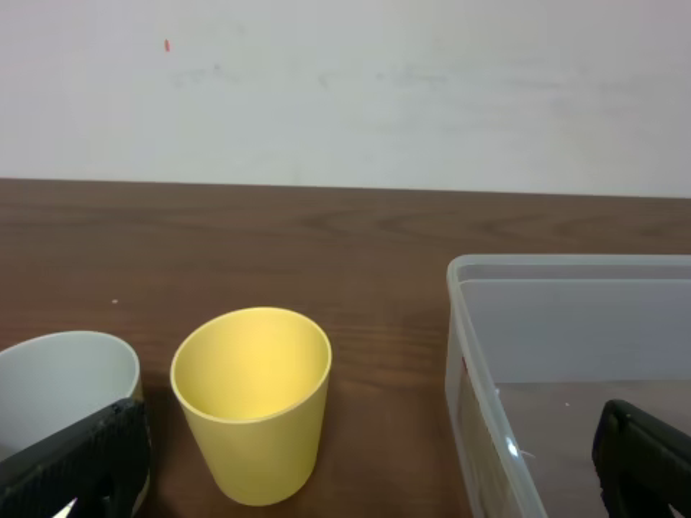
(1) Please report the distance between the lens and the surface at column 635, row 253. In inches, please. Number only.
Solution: 19.0
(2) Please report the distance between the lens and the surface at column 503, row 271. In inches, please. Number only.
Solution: 11.2
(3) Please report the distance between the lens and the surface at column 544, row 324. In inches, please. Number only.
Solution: 11.8
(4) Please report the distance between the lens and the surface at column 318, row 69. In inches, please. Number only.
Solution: 21.1
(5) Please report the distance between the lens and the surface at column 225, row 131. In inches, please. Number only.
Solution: 22.8
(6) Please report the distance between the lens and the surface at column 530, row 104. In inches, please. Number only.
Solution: 21.4
